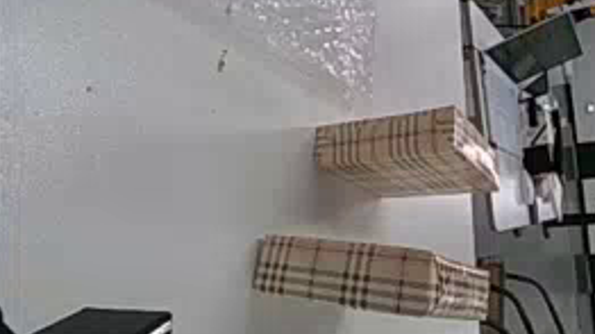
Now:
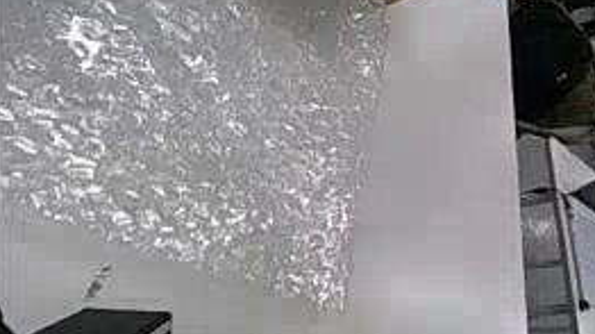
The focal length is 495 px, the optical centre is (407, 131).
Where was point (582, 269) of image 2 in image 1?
[491, 117]
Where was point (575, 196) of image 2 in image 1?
[488, 54]
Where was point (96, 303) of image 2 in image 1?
[223, 76]
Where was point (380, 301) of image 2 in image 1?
[381, 108]
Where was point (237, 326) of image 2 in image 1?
[302, 109]
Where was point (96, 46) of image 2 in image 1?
out of view
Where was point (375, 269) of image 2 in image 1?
[377, 83]
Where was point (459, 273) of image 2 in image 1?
[426, 96]
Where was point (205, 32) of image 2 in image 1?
out of view
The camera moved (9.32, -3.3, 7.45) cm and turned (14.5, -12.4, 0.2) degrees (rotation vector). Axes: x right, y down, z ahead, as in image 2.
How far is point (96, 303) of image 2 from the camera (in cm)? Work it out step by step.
Match in image 1: (223, 76)
Lens distortion: small
Corrected for the turn = (223, 76) rotated by (-14.5, 12.4, -0.2) degrees = (338, 202)
Parallax in x = 338 - 96 = 242 px
Pixels from centre = 338 - 407 = -69 px
Depth = (focal length · move right - pixels from centre · move ahead) / parallax = (495 · 9.32 - (-69) · 7.45) / 242 = (4613.4 - (-514.05)) / 242 = 5127.45 / 242 = 21.2 cm
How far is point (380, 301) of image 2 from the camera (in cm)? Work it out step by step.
Match in image 1: (381, 108)
Lens distortion: small
Corrected for the turn = (381, 108) rotated by (-14.5, 12.4, -0.2) degrees = (490, 236)
Parallax in x = 490 - 380 = 110 px
Pixels from centre = 490 - 407 = 83 px
Depth = (focal length · move right - pixels from centre · move ahead) / parallax = (495 · 9.32 - 83 · 7.45) / 110 = (4613.4 - 618.35) / 110 = 3995.05 / 110 = 36.3 cm
